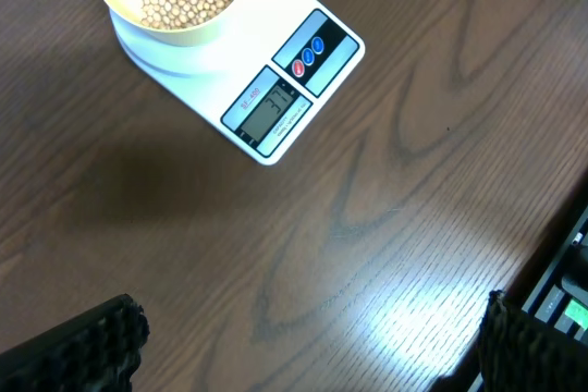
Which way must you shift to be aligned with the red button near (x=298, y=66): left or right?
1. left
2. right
1
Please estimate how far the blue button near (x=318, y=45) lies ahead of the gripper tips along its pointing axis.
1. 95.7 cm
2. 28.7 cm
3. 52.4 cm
2
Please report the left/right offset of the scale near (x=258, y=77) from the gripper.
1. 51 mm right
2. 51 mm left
2
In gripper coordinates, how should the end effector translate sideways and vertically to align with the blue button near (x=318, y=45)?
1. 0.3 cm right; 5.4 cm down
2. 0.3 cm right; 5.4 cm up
2
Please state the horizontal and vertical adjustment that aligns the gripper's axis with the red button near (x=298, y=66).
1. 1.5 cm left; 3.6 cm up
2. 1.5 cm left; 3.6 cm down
1
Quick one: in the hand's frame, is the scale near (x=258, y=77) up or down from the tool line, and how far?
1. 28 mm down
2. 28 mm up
2
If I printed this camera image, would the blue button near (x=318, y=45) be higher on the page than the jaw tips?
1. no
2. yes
2
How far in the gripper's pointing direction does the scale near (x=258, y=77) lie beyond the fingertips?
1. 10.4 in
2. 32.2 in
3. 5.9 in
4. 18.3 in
1
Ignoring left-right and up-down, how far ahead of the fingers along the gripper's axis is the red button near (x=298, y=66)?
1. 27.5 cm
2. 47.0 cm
1
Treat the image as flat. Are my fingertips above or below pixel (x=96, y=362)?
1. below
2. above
2
